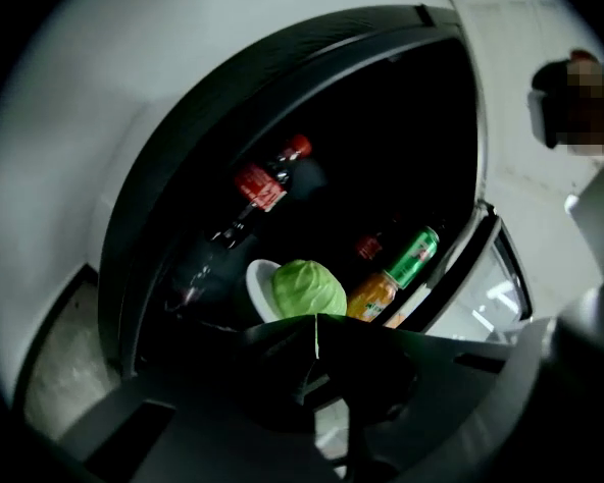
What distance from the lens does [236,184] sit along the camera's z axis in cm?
14.8

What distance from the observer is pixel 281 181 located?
6.40 inches

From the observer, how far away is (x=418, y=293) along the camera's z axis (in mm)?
221

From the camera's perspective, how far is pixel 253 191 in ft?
0.488

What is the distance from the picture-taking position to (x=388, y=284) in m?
0.209

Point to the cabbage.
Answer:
(307, 286)

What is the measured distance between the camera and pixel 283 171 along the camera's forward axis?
6.22 inches

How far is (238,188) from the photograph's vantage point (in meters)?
0.149

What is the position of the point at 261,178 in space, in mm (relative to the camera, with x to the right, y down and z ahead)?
(-42, -64, 149)

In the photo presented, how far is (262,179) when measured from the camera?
149 millimetres

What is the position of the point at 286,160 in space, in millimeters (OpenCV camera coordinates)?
(-18, -89, 156)

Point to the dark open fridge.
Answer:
(177, 126)
